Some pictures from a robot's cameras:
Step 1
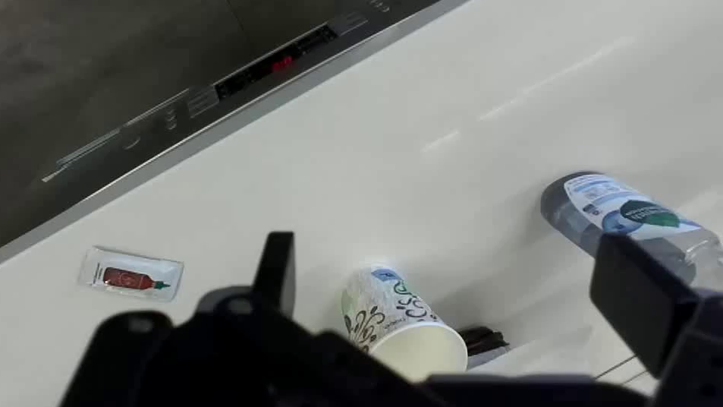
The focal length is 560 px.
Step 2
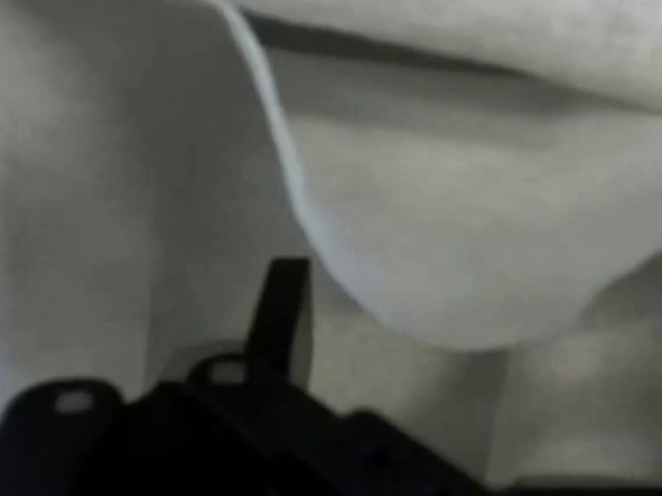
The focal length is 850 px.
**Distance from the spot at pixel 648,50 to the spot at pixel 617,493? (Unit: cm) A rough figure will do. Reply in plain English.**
It comes to 6 cm.

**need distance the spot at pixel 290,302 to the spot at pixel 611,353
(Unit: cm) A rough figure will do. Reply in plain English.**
Somewhere around 6 cm.

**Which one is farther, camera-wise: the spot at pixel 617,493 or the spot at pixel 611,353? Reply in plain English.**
The spot at pixel 611,353 is farther.

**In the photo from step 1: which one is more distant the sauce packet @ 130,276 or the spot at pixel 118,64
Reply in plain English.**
The spot at pixel 118,64 lies farther out.

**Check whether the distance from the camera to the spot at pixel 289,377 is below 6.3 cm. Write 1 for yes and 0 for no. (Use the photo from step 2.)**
0

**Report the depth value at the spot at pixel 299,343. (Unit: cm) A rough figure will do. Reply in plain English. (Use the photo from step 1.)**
Maybe 10 cm.

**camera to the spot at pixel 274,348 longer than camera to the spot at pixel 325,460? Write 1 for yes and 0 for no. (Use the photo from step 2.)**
1

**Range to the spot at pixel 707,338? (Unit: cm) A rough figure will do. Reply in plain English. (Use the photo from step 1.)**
Approximately 10 cm.

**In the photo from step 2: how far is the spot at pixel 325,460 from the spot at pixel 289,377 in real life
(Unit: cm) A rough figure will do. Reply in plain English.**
The distance is about 3 cm.

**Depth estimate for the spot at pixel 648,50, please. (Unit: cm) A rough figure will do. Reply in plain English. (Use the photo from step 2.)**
Around 11 cm.

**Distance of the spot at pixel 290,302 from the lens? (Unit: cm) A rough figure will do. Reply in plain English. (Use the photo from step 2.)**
The camera is 14 cm from the spot at pixel 290,302.

